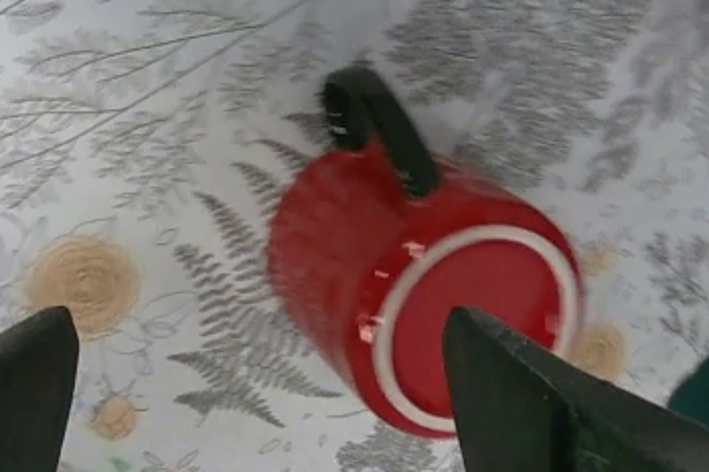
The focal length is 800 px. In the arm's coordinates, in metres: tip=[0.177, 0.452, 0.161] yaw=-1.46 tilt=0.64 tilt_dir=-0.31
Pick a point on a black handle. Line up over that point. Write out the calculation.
Black handle: at (361, 106)
Going straight down, the gripper lands at: (136, 165)
Offset right in the image ≈ 0.068 m
Offset up in the image ≈ 0.025 m
Image right, in the arm's axes = (cos(yaw), sin(yaw)) = (cos(-1.46), sin(-1.46)) = (0.111, -0.994)
Image up, in the arm's axes = (-sin(yaw), cos(yaw)) = (0.994, 0.111)
Move = offset right * image right + offset up * image up = 0.068 * (0.111, -0.994) + 0.025 * (0.994, 0.111) = (0.032, -0.065) m
Goal = tip + move = (0.177, 0.452) + (0.032, -0.065) = (0.209, 0.387) m
Length of the move = sqrt(0.032^2 + (-0.065)^2) = 0.072 m
Lined up before moving (within 0.02 m)? 0.072 >= 0.02, so no
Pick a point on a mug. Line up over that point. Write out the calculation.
Mug: at (391, 238)
Going straight down, the gripper lands at: (136, 165)
Offset right in the image ≈ 0.063 m
Offset up in the image ≈ -0.010 m
Image right, in the arm's axes = (cos(yaw), sin(yaw)) = (cos(-1.46), sin(-1.46)) = (0.111, -0.994)
Image up, in the arm's axes = (-sin(yaw), cos(yaw)) = (0.994, 0.111)
Move = offset right * image right + offset up * image up = 0.063 * (0.111, -0.994) + (-0.010) * (0.994, 0.111) = (-0.003, -0.064) m
Goal = tip + move = (0.177, 0.452) + (-0.003, -0.064) = (0.174, 0.388) m
Length of the move = sqrt((-0.003)^2 + (-0.064)^2) = 0.064 m
Lined up before moving (within 0.02 m)? 0.064 >= 0.02, so no
